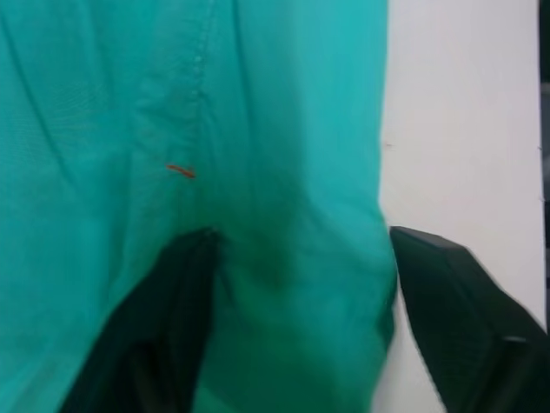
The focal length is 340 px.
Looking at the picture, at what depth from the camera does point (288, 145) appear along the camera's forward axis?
91 mm

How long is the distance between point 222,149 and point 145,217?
0.090ft

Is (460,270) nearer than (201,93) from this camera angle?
Yes

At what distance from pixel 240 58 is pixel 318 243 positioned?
5.4cm

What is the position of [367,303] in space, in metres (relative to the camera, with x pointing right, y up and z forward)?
(0.025, -0.026, 0.091)

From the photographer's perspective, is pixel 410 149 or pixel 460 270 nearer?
pixel 460 270

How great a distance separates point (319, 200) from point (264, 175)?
0.053 feet

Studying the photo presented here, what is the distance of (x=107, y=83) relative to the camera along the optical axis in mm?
91

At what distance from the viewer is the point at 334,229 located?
0.301ft

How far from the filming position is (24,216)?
0.287 feet

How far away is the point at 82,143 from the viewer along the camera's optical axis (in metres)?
0.090

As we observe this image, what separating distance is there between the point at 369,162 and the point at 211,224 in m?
0.047

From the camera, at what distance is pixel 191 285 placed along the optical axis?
0.075 metres

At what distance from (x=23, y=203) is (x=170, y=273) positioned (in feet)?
0.157

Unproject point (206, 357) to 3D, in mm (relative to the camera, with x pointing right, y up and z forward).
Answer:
(-18, -39, 87)

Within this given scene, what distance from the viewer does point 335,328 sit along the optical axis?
8.9cm

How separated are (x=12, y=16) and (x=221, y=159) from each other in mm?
67

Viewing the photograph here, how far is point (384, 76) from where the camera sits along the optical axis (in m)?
0.100

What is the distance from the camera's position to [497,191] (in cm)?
10.3

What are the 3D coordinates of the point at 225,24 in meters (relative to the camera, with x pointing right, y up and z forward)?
(-0.013, 0.049, 0.091)
